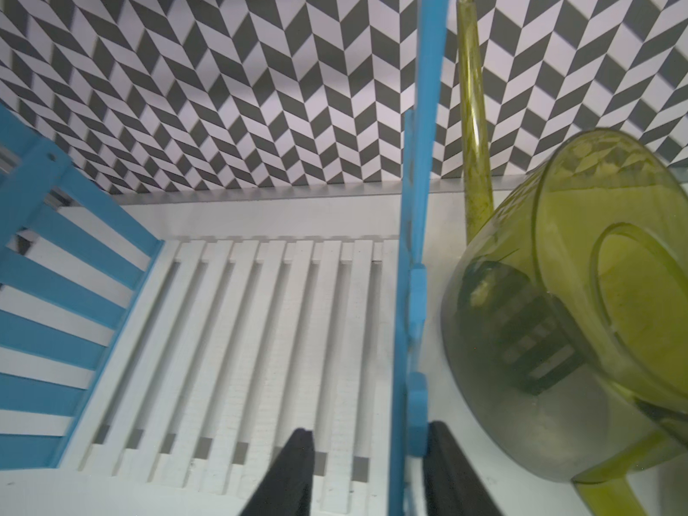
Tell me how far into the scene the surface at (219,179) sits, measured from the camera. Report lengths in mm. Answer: That's 398 mm.
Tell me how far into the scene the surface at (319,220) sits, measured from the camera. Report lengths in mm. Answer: That's 353 mm.
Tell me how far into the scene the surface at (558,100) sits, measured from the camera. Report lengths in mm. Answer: That's 292 mm.
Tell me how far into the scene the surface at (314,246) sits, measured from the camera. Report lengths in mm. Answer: That's 340 mm.
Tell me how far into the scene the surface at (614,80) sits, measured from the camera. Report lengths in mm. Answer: That's 273 mm.
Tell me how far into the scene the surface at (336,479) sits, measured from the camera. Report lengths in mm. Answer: That's 207 mm.
